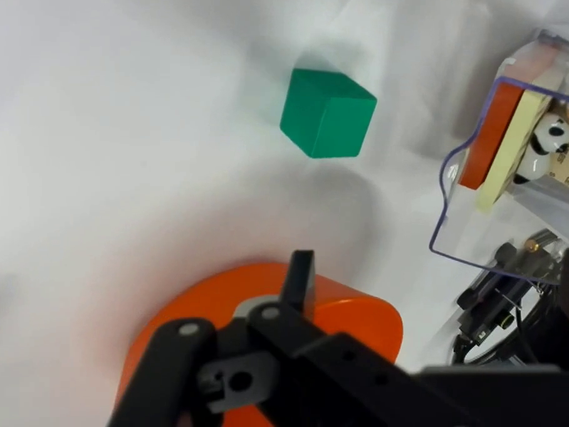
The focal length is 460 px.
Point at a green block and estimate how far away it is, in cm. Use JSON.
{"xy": [331, 116], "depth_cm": 19.5}
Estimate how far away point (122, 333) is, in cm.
23.9
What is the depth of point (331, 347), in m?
0.095
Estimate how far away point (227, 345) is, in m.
0.112
